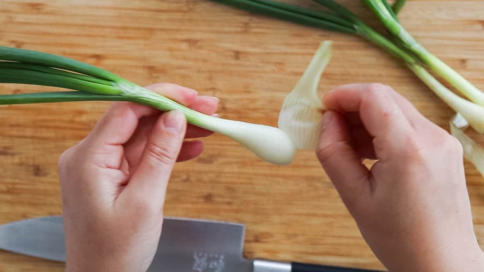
Depth of the black knife handle from the viewer?
[A] 14.2 in
[B] 8.4 in
[C] 24.1 in
Answer:
A
